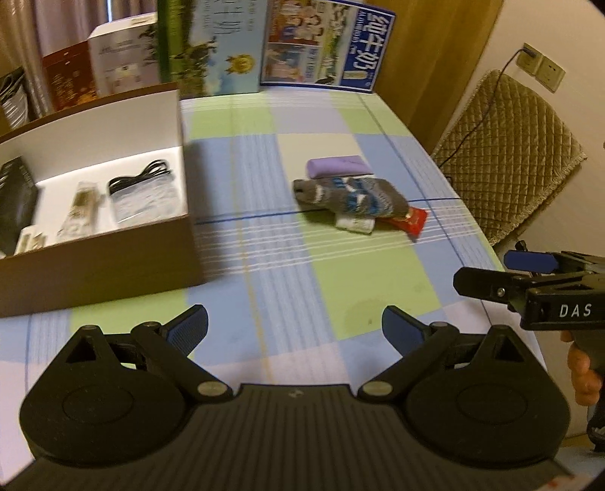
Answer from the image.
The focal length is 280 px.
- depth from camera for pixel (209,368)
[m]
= 0.240
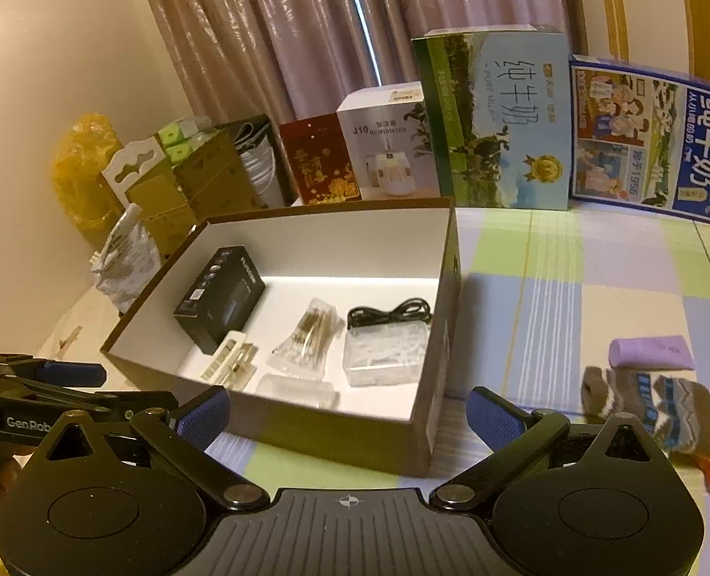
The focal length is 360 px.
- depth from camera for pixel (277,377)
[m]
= 0.360
